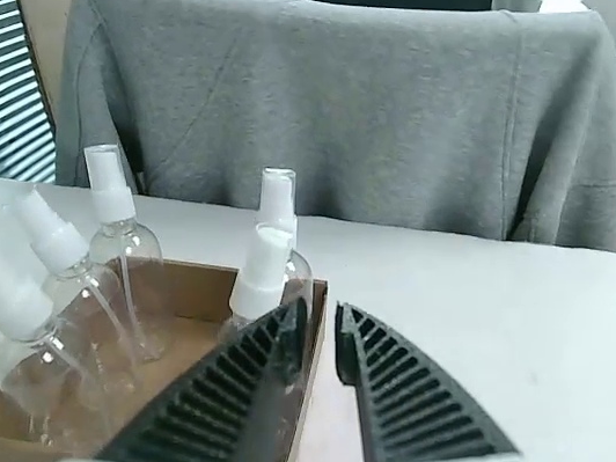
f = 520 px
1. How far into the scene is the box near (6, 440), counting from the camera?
Roughly 24.9 cm from the viewpoint.
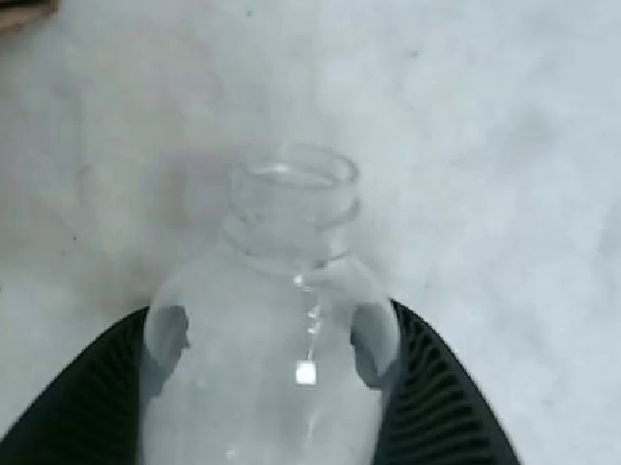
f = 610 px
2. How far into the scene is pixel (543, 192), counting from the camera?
Roughly 12.7 cm from the viewpoint.
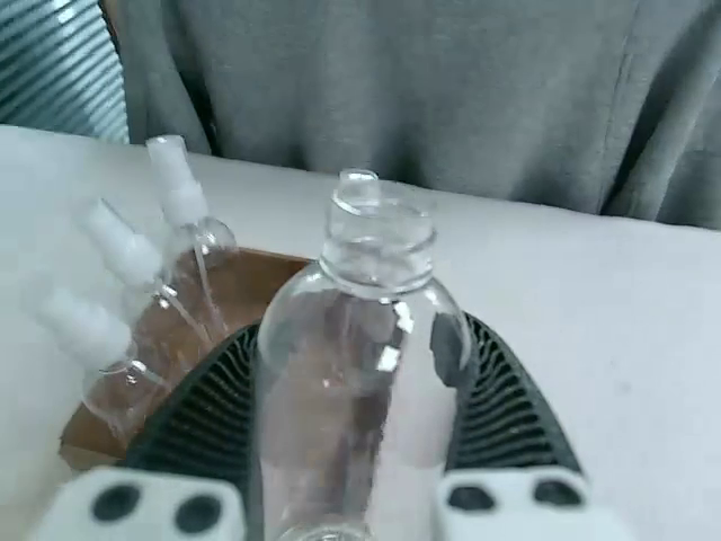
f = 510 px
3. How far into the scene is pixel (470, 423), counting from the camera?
Roughly 9.6 cm from the viewpoint.
